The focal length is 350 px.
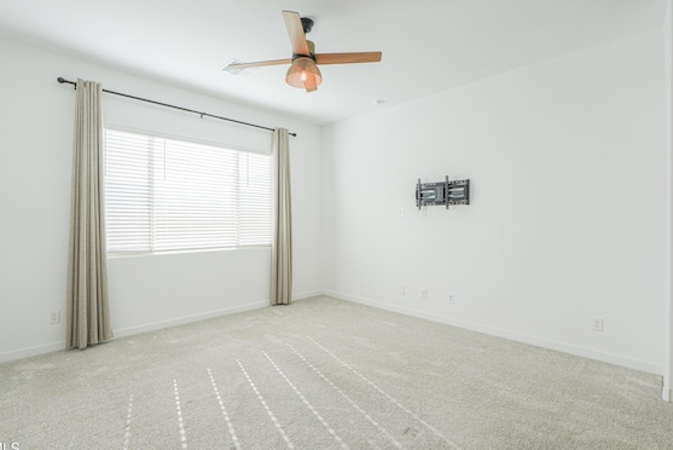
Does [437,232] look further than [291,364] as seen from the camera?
Yes

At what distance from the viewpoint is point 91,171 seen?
11.1 feet

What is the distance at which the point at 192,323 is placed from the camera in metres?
4.29

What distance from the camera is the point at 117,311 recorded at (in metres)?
3.71

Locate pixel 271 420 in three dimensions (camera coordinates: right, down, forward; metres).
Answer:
(-0.42, 1.25, 2.27)

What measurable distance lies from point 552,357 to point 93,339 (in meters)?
4.43

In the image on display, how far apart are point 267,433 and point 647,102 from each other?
12.9 ft

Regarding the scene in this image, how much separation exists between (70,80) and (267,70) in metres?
1.95

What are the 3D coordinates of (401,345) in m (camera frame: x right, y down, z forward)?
(0.66, 1.23, 3.67)

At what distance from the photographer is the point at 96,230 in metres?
3.41

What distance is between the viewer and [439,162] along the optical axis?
449 centimetres

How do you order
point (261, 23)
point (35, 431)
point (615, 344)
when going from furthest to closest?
1. point (615, 344)
2. point (261, 23)
3. point (35, 431)

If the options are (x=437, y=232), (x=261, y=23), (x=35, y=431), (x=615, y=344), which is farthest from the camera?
(x=437, y=232)

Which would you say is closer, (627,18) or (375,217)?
(627,18)

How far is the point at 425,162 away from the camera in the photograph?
182 inches

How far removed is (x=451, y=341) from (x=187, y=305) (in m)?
3.11

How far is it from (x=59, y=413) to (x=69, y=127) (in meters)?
2.59

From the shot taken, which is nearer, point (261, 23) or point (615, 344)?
point (261, 23)

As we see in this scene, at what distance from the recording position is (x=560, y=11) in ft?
8.91

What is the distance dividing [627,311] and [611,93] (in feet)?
6.35

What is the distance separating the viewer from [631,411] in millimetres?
2475

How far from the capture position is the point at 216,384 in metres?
2.75

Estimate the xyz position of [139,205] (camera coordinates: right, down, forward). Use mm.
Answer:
(-2262, -232, 3906)
